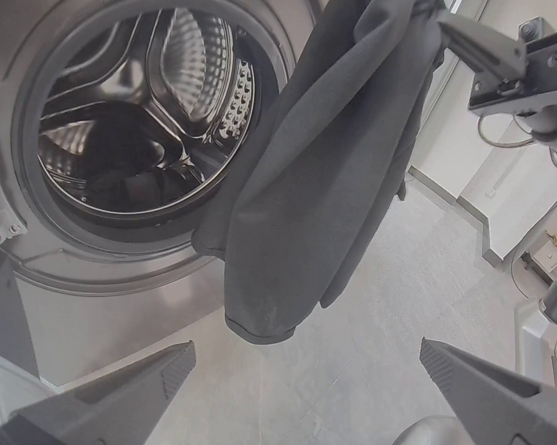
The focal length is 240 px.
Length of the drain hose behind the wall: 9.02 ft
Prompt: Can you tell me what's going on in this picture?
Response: A robot gripper is holding up a dark grey piece of fabric beside the open front of a washing machine, with another gripper's jaws visible at the bottom of the view.

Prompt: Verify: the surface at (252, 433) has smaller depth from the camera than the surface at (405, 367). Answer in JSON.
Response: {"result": true}

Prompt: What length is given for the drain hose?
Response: The drain hose is given as 9.02 ft long.

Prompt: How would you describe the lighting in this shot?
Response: Bright, slightly washed out

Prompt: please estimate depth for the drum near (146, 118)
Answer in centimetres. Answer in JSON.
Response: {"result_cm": 46.0}

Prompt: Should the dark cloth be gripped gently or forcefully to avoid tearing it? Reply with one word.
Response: Gently

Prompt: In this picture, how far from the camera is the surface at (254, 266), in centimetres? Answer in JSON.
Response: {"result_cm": 14.0}

